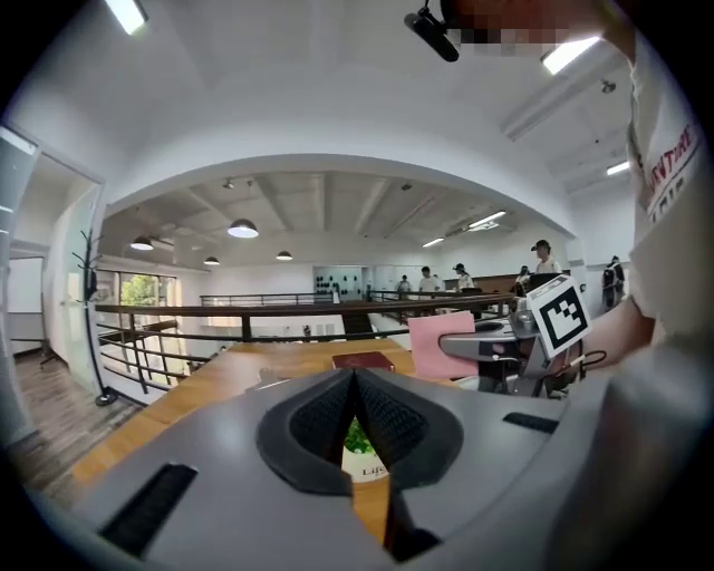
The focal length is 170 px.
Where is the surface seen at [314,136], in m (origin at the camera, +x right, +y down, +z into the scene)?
(-0.300, -1.172, 1.038)

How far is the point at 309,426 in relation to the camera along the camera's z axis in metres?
0.06

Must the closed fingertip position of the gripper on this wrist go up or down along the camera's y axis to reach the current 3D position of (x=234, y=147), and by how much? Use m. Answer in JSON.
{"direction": "up", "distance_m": 1.158}

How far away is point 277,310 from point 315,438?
3.542 feet

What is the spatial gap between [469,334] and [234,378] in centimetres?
72.4

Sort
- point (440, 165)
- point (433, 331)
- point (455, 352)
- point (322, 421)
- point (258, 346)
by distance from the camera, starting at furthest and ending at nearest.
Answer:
point (440, 165)
point (258, 346)
point (433, 331)
point (455, 352)
point (322, 421)

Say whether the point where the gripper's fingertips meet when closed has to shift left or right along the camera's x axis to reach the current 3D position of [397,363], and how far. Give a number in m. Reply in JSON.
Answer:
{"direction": "right", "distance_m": 0.191}

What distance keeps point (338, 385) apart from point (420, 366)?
8.09 inches

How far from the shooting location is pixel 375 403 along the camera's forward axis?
0.08m

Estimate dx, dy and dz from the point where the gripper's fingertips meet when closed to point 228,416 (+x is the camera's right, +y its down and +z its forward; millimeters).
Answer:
(-56, -3, -64)

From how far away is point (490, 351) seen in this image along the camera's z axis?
0.546 feet

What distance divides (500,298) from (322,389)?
1940mm

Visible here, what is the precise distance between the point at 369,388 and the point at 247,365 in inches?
30.39

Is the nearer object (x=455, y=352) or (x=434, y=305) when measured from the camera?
(x=455, y=352)

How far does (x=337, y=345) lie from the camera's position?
946mm

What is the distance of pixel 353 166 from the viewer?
118.9cm

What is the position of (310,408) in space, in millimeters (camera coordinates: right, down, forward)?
(-18, 54, 64)

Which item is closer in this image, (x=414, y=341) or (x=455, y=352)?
(x=455, y=352)

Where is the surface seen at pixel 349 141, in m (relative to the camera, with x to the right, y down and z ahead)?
(-0.022, -1.150, 1.084)

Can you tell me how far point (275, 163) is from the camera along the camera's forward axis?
1057 millimetres

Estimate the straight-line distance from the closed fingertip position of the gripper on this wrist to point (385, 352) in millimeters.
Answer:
777

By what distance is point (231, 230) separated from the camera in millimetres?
2343

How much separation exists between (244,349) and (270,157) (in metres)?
1.32

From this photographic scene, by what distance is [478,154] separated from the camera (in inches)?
52.33

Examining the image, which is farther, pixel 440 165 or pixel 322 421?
pixel 440 165

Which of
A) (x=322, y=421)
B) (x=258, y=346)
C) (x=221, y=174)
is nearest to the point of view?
(x=322, y=421)

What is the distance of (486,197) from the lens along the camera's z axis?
1.47 meters
